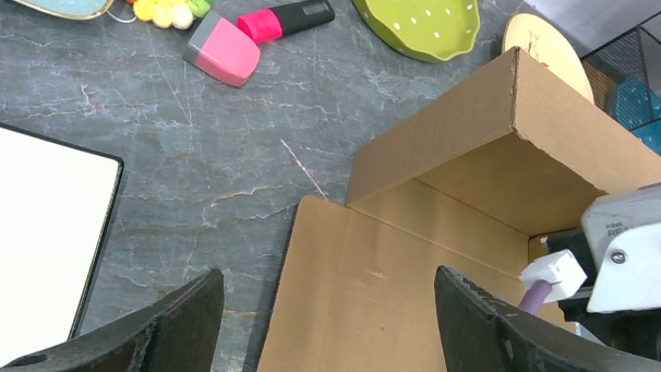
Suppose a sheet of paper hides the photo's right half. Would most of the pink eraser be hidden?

No.

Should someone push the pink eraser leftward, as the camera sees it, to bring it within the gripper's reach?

No.

